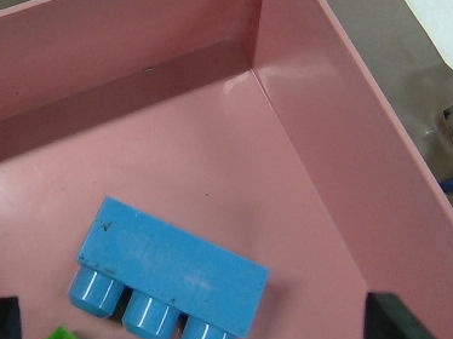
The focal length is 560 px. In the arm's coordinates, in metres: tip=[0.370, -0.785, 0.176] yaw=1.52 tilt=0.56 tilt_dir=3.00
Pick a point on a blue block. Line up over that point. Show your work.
Blue block: at (176, 274)
Spot straight below the gripper: (160, 336)
Error right in the image ≈ 0.009 m
Error up in the image ≈ 0.029 m
Image right, in the arm's axes = (cos(yaw), sin(yaw)) = (cos(1.52), sin(1.52)) = (0.051, 0.999)
Image up, in the arm's axes = (-sin(yaw), cos(yaw)) = (-0.999, 0.051)
Move = error right × image right + error up × image up = 0.009 × (0.051, 0.999) + 0.029 × (-0.999, 0.051) = (-0.029, 0.010) m
Goal = tip + move = (0.370, -0.785) + (-0.029, 0.010) = (0.341, -0.775) m
Distance to move = √((-0.029)² + 0.010²) = 0.031 m
Lined up already (within 0.02 m)? 0.031 ≥ 0.02, so no
